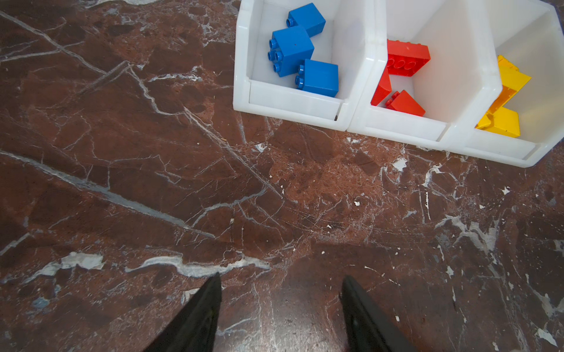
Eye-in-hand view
**Question:** How far from the tips of my gripper is the long red lego at column 382, row 92?
**Answer:** Estimated at 22.8 cm.

**Question:** move needed by the fingertips to reach the blue brick at column 318, row 75, gripper frame
**Answer:** The fingertips need to go 4.3 cm right, 8.2 cm up and 17.4 cm forward.

**Question:** What's the fingertip-to-target distance if the target is the yellow brick at column 506, row 118?
**Answer:** roughly 34.3 cm

